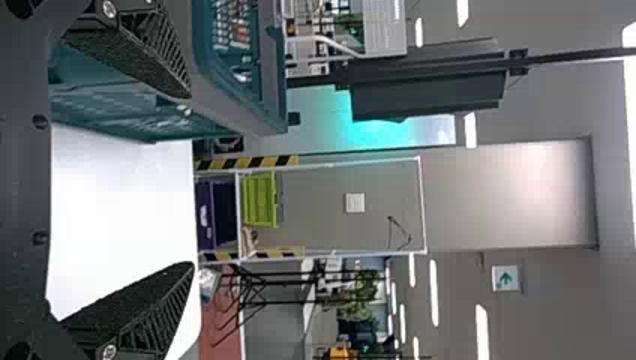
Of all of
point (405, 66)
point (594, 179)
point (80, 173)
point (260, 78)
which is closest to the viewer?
point (80, 173)

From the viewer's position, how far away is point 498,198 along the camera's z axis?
215.2 centimetres

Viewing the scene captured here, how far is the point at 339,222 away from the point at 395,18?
1.30 meters

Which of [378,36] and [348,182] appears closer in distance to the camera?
[378,36]

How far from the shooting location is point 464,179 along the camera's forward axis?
217.3 cm

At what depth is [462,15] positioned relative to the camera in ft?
13.98

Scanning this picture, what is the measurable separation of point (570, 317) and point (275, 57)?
2.94 m

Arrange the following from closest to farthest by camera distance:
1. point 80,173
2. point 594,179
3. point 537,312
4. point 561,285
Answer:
point 80,173 < point 594,179 < point 561,285 < point 537,312

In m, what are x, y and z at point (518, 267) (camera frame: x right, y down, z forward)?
(1.864, 0.851, 3.084)

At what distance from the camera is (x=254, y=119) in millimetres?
401

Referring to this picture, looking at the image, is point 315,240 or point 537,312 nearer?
point 315,240

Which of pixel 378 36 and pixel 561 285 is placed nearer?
pixel 378 36

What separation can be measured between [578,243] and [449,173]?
943 millimetres

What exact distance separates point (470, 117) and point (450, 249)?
99.09 inches

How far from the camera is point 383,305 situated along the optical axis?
31.191ft

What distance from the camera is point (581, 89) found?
222.5 cm

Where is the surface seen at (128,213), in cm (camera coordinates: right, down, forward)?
(-30.6, 5.5, 50.8)

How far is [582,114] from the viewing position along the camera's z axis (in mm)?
2214

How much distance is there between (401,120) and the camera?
1.83 metres

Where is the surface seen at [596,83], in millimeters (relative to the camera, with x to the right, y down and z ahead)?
(1771, -618, 2091)

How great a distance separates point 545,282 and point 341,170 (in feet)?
6.62

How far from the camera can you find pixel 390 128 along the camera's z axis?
2.28m

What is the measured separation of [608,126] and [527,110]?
3.106 feet
